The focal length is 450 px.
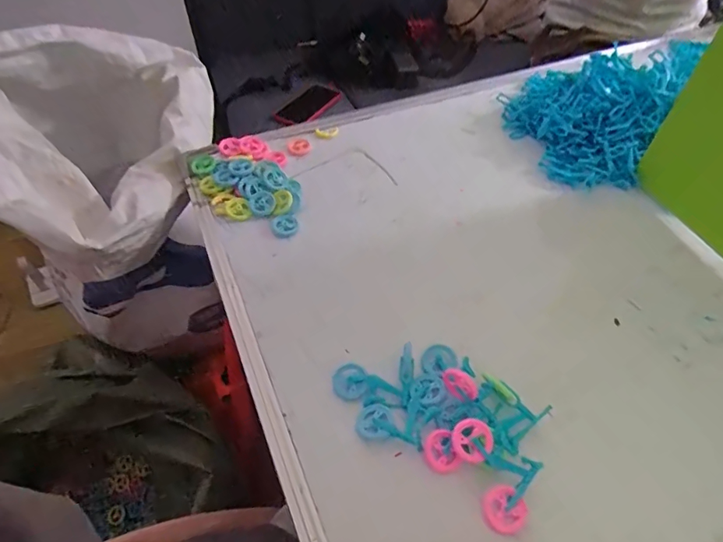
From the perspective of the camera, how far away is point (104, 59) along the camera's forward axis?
0.654 m

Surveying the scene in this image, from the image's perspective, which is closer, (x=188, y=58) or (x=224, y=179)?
(x=224, y=179)

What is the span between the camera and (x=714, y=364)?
0.401 metres

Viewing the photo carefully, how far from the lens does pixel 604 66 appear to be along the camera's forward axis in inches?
23.05

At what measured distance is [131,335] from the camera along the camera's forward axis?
0.750 m

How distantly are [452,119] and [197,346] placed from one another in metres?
0.557

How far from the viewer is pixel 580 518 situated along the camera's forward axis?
0.321 metres

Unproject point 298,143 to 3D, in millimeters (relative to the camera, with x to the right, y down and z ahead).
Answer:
(-80, -163, 582)

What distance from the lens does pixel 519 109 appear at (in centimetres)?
62.2

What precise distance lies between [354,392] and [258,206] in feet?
0.793

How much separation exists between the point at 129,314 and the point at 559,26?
1008mm

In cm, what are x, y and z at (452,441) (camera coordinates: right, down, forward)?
(6.7, 12.5, 33.3)

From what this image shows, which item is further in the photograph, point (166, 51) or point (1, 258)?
point (1, 258)

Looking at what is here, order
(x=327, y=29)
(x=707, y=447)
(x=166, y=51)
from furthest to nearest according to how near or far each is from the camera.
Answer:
(x=327, y=29) → (x=166, y=51) → (x=707, y=447)

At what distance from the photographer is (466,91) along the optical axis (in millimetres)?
672

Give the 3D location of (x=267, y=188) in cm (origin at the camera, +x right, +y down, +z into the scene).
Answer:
(-10.6, -9.3, 51.1)

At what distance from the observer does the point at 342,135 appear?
24.14 inches

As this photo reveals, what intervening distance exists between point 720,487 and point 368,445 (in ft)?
0.861

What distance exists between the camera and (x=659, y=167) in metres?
0.521

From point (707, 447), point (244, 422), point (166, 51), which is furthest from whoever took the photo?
point (166, 51)

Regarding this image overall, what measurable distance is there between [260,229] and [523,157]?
1.123 ft

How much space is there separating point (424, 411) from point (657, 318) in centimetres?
25.0
